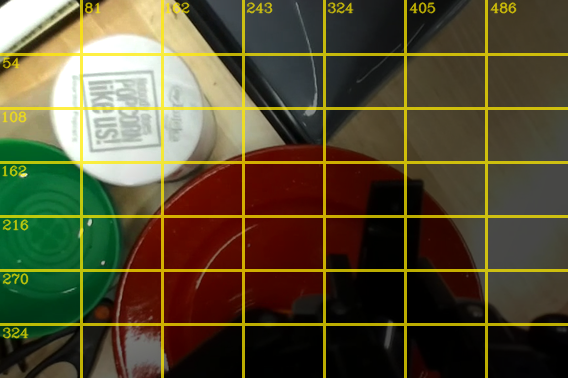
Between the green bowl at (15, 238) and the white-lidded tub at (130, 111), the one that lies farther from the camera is the green bowl.
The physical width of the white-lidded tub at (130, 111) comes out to 7.8 centimeters.
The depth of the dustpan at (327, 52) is 33.3 centimeters.
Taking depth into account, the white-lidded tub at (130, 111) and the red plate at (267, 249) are 13.8 centimeters apart.
